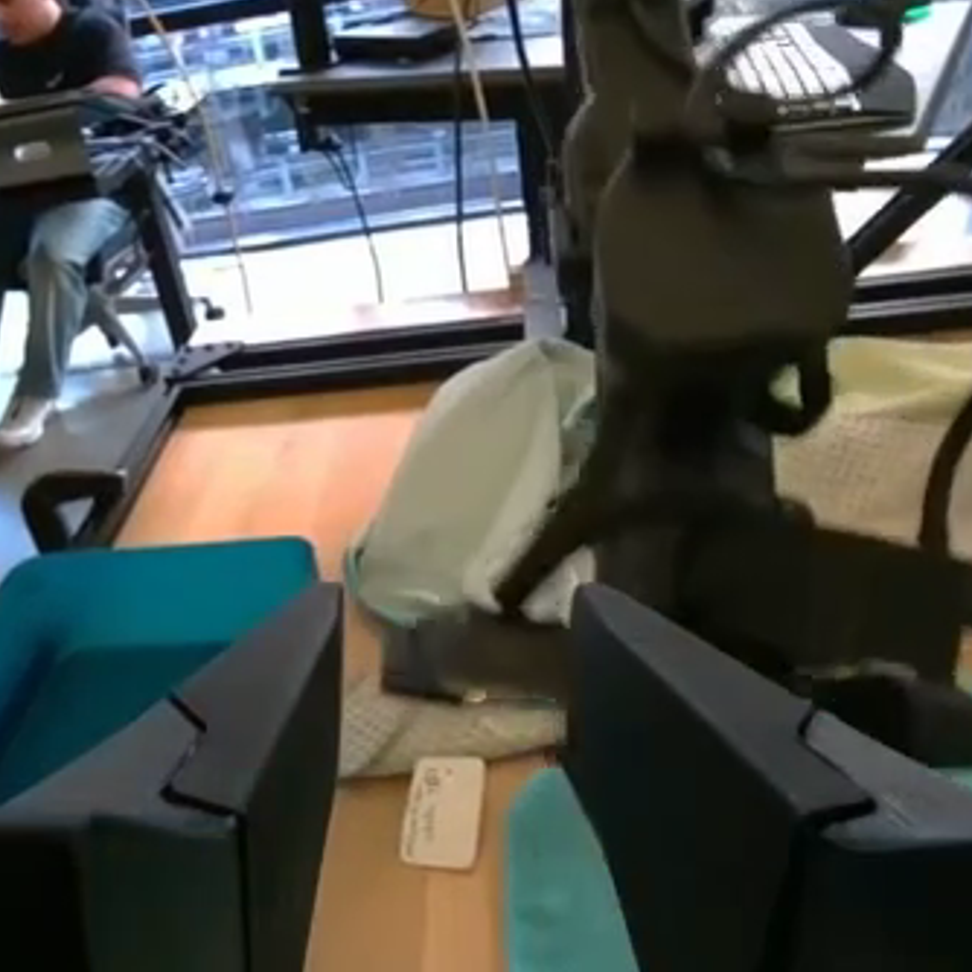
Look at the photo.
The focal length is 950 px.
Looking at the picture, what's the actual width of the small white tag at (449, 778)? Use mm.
36 mm
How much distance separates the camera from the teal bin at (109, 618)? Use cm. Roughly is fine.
57 cm
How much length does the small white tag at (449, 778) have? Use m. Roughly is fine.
0.05 m
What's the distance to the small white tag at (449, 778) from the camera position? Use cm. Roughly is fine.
45 cm
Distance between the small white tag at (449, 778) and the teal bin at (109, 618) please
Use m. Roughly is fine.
0.24 m
